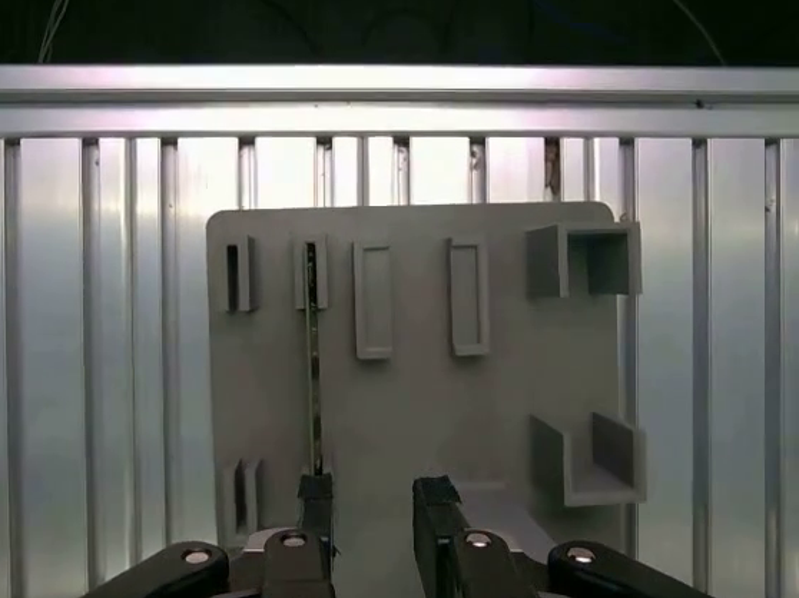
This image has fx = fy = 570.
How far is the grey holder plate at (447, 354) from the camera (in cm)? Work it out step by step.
True span ≈ 20.6 cm
Edge pixels: (213, 416), (617, 406)
Apparent span = √((617 - 213)² + (416 - 406)²) = 404 px
Depth = focal length · true span / apparent span = 570 · 20.6 / 404 = 29.1 cm
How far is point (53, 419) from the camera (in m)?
0.288
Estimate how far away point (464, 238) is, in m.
0.276
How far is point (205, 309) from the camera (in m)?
0.290
